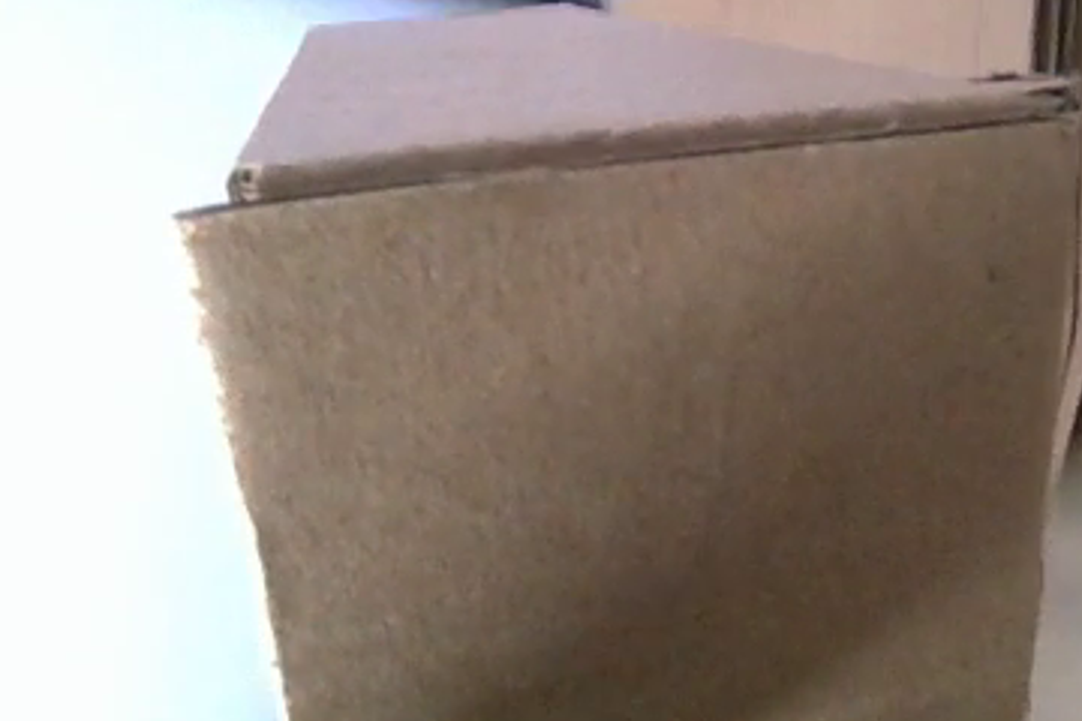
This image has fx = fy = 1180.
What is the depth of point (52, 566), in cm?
73.9
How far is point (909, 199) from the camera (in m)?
0.07
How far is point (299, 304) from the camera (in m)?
0.06
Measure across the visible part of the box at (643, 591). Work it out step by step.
Real size ≈ 4.8 cm
Endpoints: (268, 591), (1038, 591)
Size in the image = 1038 - 268 = 770 px
